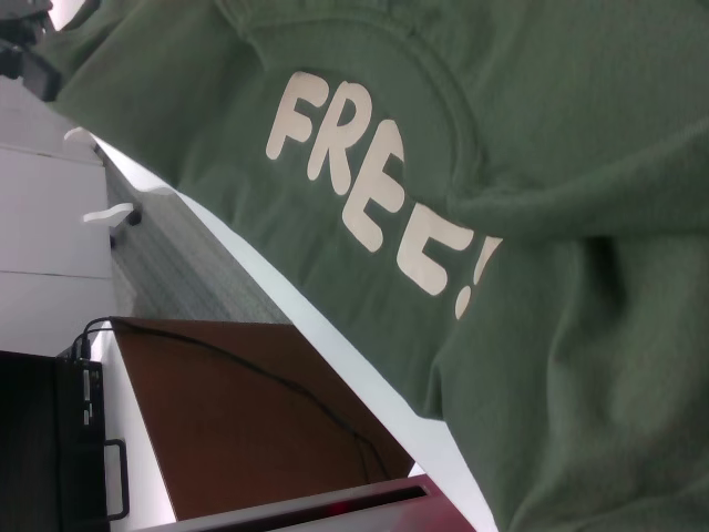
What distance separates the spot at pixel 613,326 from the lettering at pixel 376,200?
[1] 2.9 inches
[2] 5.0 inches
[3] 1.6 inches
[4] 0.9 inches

2

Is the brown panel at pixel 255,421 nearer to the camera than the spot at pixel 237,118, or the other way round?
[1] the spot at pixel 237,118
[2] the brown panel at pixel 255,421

1

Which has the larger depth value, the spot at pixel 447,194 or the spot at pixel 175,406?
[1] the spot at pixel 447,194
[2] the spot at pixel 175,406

2

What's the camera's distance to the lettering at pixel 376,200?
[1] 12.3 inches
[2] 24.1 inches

1

